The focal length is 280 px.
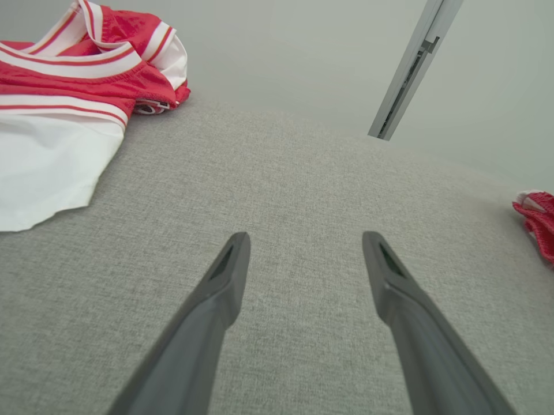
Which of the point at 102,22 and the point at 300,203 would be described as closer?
the point at 300,203

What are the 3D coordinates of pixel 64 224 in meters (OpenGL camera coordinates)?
(-0.126, -0.010, -0.181)

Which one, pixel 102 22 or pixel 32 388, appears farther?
pixel 102 22

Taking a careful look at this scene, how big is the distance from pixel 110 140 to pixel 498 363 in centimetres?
31.4

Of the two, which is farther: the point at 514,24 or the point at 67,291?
the point at 514,24

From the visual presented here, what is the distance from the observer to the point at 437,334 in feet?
0.193

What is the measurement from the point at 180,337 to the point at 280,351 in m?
0.095

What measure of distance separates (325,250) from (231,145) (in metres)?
0.149

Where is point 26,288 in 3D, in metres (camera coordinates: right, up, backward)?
(-0.126, -0.041, -0.151)

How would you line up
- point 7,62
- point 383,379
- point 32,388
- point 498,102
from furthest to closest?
1. point 498,102
2. point 7,62
3. point 383,379
4. point 32,388

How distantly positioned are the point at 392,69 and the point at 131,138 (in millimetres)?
628

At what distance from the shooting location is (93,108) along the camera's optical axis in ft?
0.772

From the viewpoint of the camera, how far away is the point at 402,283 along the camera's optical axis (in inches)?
2.88

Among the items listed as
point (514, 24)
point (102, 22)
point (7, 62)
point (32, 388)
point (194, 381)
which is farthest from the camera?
point (514, 24)

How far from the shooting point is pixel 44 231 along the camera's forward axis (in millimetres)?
176

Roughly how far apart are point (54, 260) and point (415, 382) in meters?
0.185

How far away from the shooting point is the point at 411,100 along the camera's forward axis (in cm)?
69.6

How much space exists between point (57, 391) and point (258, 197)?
15.9 cm

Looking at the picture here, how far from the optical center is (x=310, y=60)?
2.221 ft

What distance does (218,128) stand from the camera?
31.1 cm

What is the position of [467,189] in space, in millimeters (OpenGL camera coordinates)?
(244, 23, -335)

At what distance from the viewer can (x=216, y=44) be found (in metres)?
0.689

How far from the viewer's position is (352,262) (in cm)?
19.7
